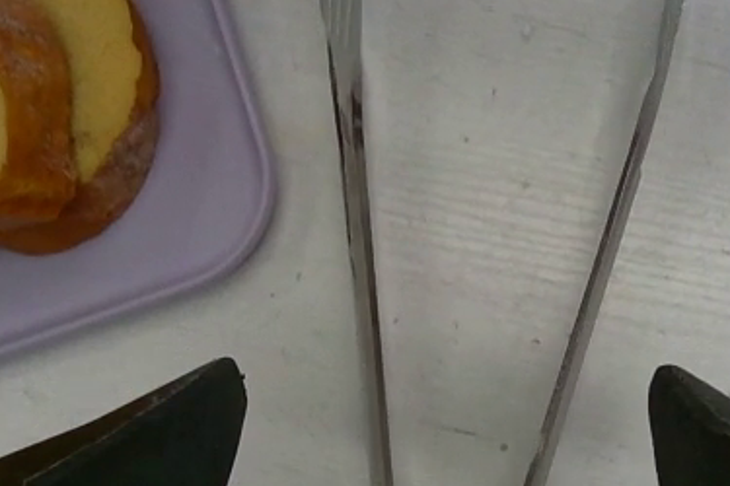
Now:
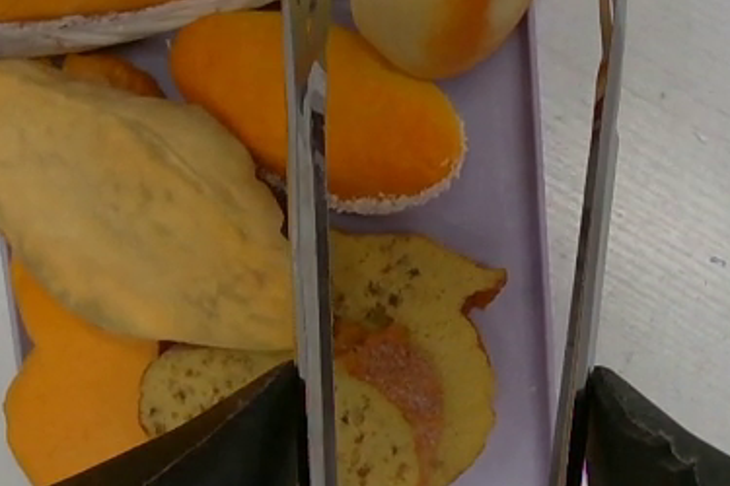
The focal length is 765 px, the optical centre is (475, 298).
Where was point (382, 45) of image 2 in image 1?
out of view
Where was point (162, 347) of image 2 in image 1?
out of view
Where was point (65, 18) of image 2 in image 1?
out of view
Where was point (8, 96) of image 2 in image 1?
out of view
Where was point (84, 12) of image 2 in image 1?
out of view
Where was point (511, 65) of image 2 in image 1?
out of view
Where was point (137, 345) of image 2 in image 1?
out of view
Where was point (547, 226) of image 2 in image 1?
out of view
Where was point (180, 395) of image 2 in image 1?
out of view
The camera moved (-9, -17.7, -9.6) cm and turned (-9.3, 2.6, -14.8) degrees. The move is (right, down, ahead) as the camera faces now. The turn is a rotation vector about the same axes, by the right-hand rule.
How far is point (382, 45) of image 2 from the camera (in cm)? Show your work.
In image 1: out of view, so can't triangulate
Estimated depth ≈ 24.2 cm
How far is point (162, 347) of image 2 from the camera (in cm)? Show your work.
In image 1: out of view, so can't triangulate
Estimated depth ≈ 28.6 cm
